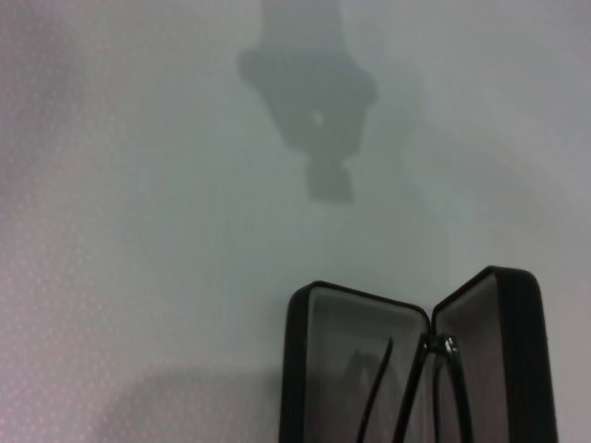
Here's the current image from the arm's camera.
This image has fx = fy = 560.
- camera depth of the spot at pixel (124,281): 0.210 meters.
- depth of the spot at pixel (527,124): 0.396 meters.
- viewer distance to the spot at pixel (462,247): 0.319 meters.
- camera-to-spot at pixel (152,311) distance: 0.212 meters.
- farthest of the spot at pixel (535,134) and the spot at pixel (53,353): The spot at pixel (535,134).
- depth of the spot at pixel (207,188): 0.240 meters.
